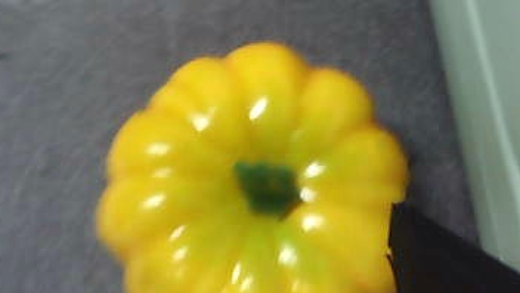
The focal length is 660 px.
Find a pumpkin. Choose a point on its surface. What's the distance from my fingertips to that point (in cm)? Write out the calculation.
Where the fingertips would meet: at (195, 228), depth ~ 12.3 cm
Pumpkin: at (253, 196), depth ~ 15.6 cm
Ahead = object depth - fingertip depth = 15.6 - 12.3 = 3.3 cm
Right of the fingertips ~ 1.4 cm
Down from the fingertips ~ 0.0 cm
Straight-line distance = sqrt(ahead**2 + right**2 + down**2) = sqrt(3.3**2 + 1.4**2 + 0.0**2) = 3.6 cm
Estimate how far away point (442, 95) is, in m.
0.218
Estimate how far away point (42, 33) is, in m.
0.228
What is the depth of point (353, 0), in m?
0.230
